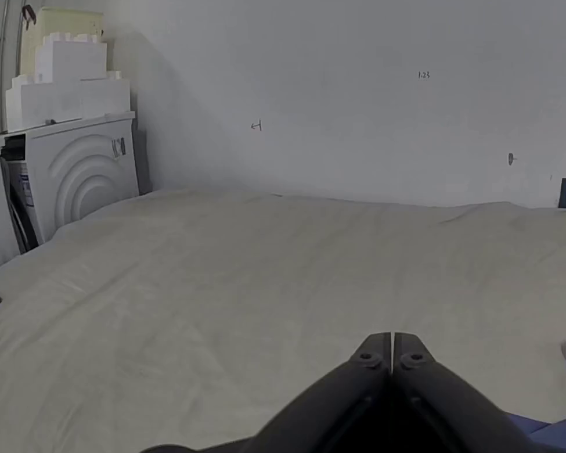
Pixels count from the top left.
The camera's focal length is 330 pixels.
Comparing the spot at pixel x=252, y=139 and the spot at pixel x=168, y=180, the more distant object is the spot at pixel x=168, y=180.
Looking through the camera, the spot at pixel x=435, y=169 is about 107.0 cm away.
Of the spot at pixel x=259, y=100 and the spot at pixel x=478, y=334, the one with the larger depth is the spot at pixel x=259, y=100.
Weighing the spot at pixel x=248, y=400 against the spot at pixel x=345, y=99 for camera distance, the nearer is the spot at pixel x=248, y=400.
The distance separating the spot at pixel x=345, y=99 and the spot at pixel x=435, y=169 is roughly 41.8 cm.
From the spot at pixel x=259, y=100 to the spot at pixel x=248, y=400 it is 110.1 cm.
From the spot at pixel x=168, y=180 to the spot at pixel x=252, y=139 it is 51.0 cm.
